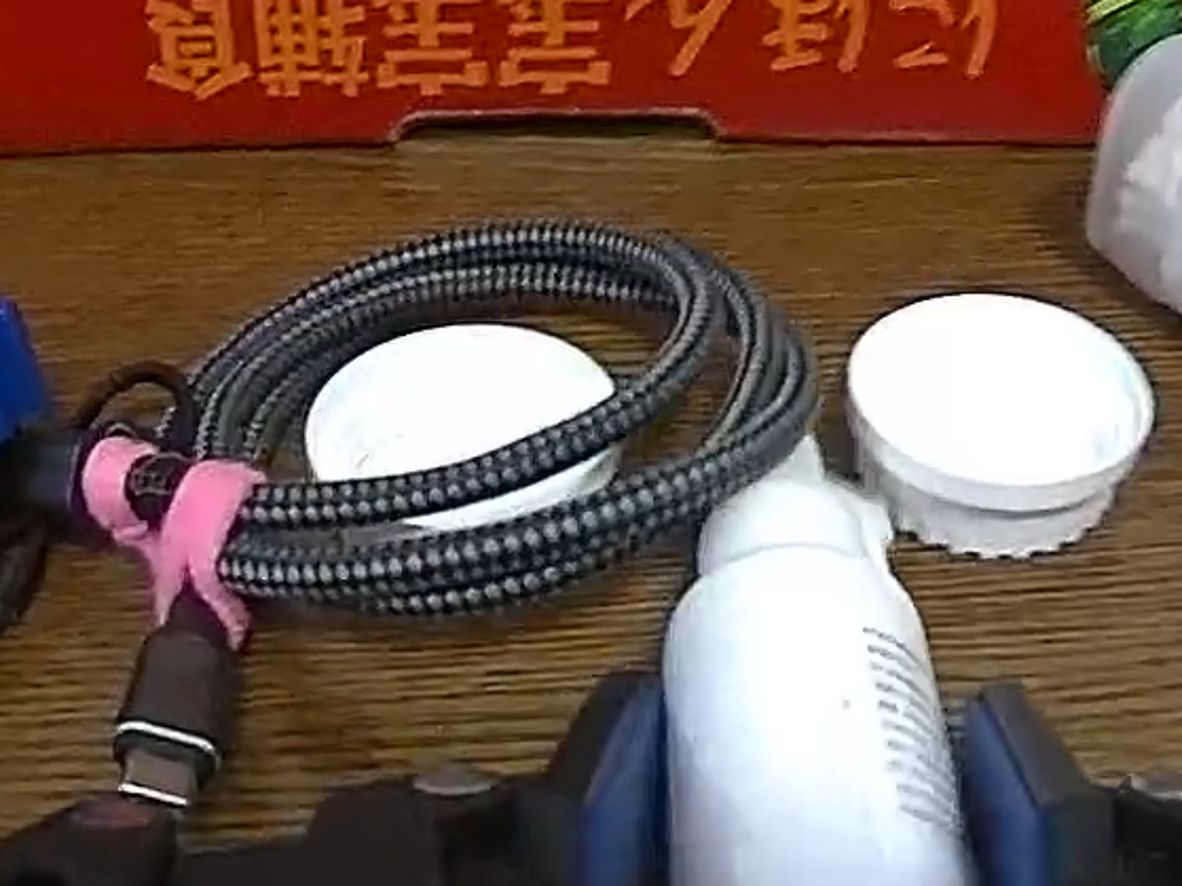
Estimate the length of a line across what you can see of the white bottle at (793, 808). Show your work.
Actual size ≈ 2.5 cm
Endpoints: (670, 837), (955, 772)
Apparent size = √((955 − 670)² + (837 − 772)²) = 292 px
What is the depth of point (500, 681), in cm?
18.8
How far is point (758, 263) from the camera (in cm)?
26.6
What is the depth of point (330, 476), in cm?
19.0
